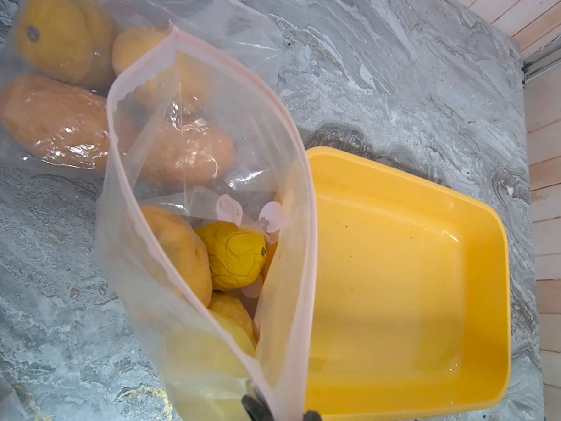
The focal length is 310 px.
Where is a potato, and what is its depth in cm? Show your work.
Pixel: (53, 116)
Edges: (44, 160), (66, 84)
Span in the image = sqrt((66 - 44)^2 + (160 - 84)^2) = 79 px
Actual span: about 5.7 cm
Depth = focal length * actual span / span in the image = 310 * 5.7 / 79 = 22.4 cm
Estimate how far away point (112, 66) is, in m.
0.240
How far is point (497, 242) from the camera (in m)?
0.433
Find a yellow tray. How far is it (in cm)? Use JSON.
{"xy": [411, 329], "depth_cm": 42.4}
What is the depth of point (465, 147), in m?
0.525
